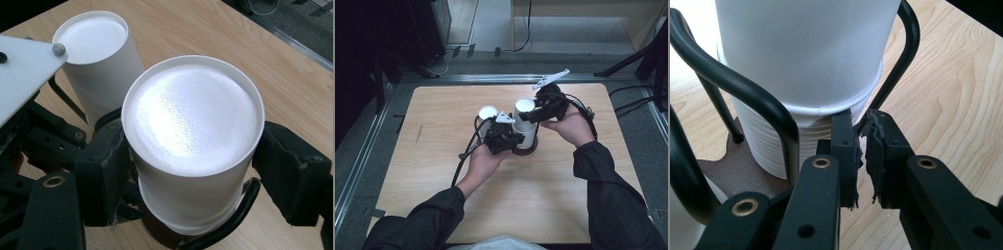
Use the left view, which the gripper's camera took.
**Distance of the top white paper cup near x=192, y=129 from the lens in centimeters?**
Somewhere near 8.6cm.

**Does the spot at pixel x=230, y=172 or the spot at pixel x=124, y=223 sit farther from the camera?**
The spot at pixel x=124, y=223 is more distant.

**Range to the spot at pixel x=158, y=121 in centimeters?**
8.9cm, roughly.

**What's the camera's distance to the spot at pixel x=94, y=100 in centimeters?**
Its depth is about 17.8cm.

